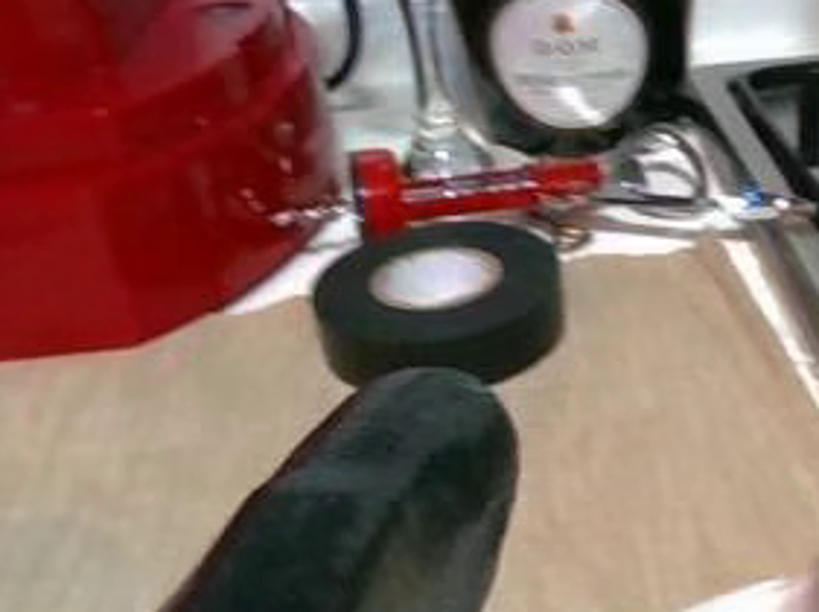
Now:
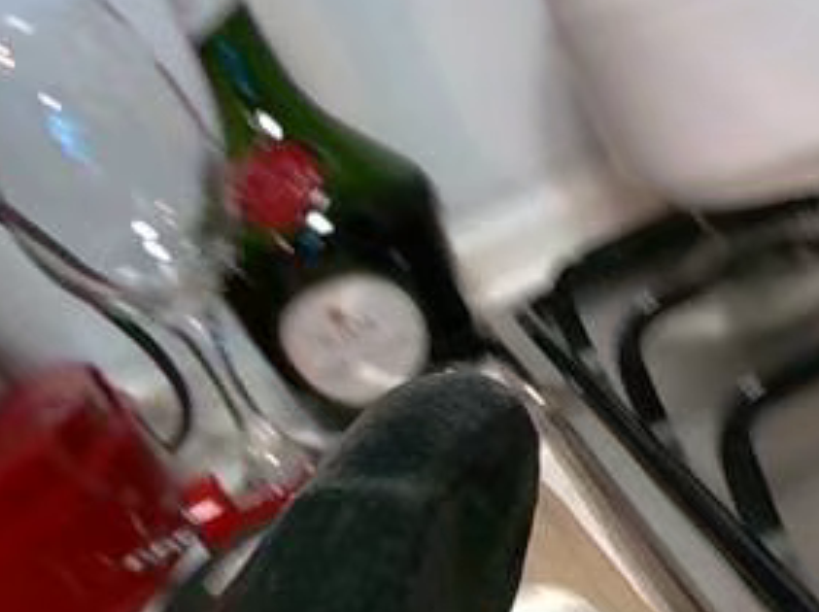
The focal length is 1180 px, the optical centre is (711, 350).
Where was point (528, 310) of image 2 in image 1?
[743, 81]
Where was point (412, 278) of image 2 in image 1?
[650, 9]
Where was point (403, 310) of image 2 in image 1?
[632, 44]
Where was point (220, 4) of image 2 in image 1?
out of view
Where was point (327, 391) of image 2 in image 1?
[520, 100]
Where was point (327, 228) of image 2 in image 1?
out of view
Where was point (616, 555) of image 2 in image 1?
out of view
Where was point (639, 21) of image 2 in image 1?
out of view
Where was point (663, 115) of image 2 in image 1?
out of view
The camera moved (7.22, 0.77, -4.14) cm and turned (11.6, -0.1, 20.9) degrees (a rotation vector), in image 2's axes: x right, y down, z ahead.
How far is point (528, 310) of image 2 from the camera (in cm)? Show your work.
Same point in image 1: (743, 81)
Lens distortion: small
With the camera's turn undone = (743, 81) rotated by (-11.6, 0.1, -20.9) degrees = (691, 325)
Parallax in x = 691 - 528 = 163 px
Pixels from centre = 691 - 711 = -20 px
Depth = (focal length × move right - pixels from centre × move ahead) / parallax = (1180 × 7.22 - (-20) × (-4.14)) / 163 = (8519.6 - 82.8) / 163 = 8436.8 / 163 = 51.8 cm
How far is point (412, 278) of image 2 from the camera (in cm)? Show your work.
Same point in image 1: (650, 9)
Lens distortion: small
With the camera's turn undone = (650, 9) rotated by (-11.6, 0.1, -20.9) degrees = (583, 294)
Parallax in x = 583 - 412 = 171 px
Pixels from centre = 583 - 711 = -128 px
Depth = (focal length × move right - pixels from centre × move ahead) / parallax = (1180 × 7.22 - (-128) × (-4.14)) / 171 = (8519.6 - 529.92) / 171 = 7989.68 / 171 = 46.7 cm
